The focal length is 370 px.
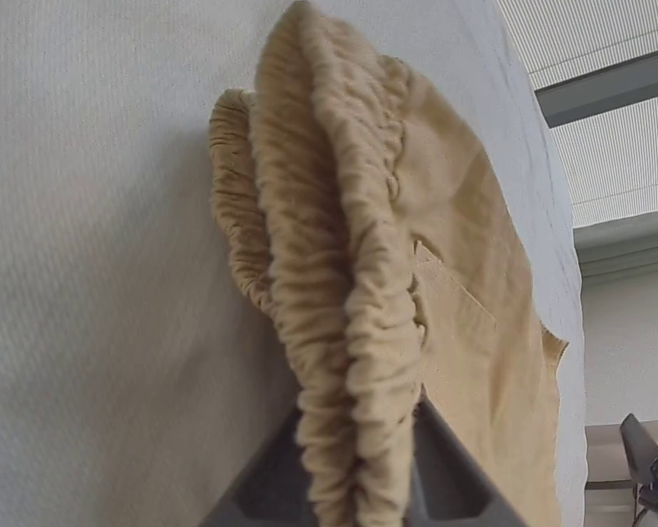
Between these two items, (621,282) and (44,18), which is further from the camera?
(621,282)

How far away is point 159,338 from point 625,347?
2.136 metres

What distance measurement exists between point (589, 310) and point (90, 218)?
219.8cm

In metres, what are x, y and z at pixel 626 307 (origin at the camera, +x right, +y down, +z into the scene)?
(1.522, 0.293, 1.588)

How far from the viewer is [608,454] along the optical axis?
6.109 feet

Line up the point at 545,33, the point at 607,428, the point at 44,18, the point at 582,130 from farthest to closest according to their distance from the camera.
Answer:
the point at 607,428 → the point at 582,130 → the point at 545,33 → the point at 44,18

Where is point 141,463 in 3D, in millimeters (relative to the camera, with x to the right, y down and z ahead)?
(-47, 51, 84)

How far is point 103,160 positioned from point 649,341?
2183mm

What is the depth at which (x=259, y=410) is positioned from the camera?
0.370 feet

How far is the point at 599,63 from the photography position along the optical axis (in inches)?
40.02

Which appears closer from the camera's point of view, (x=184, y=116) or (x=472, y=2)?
(x=184, y=116)

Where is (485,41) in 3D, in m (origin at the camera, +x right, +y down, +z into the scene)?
(0.243, -0.335, 0.469)

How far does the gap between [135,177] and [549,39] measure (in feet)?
4.732

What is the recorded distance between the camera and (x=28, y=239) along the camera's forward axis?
0.069m

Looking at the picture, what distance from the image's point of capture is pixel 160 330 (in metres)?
0.092

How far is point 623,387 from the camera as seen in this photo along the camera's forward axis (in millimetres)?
1483

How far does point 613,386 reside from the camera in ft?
4.984

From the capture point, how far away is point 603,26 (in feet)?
2.912

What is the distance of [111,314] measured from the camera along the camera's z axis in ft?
0.273

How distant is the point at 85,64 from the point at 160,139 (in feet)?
0.094

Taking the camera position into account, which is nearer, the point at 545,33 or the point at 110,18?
the point at 110,18

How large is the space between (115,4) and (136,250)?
71 millimetres

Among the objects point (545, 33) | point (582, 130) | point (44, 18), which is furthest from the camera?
point (582, 130)
